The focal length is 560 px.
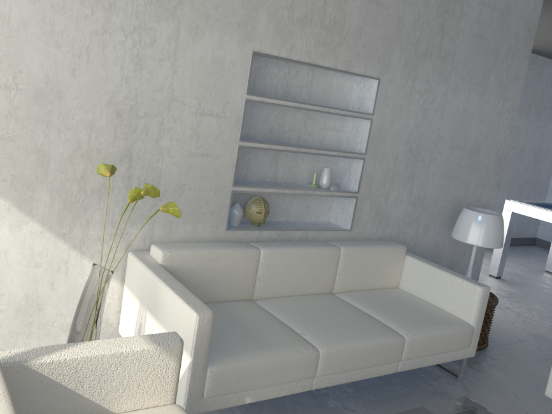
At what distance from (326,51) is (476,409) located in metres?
2.03

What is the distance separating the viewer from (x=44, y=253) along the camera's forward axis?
104 inches

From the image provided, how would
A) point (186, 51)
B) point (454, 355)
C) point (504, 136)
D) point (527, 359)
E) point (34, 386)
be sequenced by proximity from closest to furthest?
1. point (34, 386)
2. point (186, 51)
3. point (454, 355)
4. point (527, 359)
5. point (504, 136)

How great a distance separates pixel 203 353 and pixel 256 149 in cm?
147

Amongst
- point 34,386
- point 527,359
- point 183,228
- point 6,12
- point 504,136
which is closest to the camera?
point 34,386

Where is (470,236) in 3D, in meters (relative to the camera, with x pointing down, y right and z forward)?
(0.20, 1.30, 3.74)

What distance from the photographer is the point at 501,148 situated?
434 cm

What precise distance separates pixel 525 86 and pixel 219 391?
6.17 meters

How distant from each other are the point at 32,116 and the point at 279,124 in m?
1.44

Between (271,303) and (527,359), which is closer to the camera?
(271,303)

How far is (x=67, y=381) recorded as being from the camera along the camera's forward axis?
5.74 ft

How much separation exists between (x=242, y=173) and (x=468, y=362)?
1.89 m

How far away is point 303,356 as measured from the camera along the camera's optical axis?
2.54 metres

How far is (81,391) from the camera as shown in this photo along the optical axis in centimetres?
178

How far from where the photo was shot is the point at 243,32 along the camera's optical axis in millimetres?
2908

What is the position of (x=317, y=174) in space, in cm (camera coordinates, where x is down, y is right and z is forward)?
(-21, 26, 354)

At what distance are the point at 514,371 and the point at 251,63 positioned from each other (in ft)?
8.29

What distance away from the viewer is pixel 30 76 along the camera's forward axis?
2.42 metres

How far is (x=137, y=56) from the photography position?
2.64 m

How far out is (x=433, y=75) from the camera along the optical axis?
3737mm

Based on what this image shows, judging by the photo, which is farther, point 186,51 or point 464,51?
point 464,51

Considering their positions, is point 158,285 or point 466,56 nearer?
point 158,285

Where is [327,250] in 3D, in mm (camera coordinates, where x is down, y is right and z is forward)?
(253, 300, 3284)
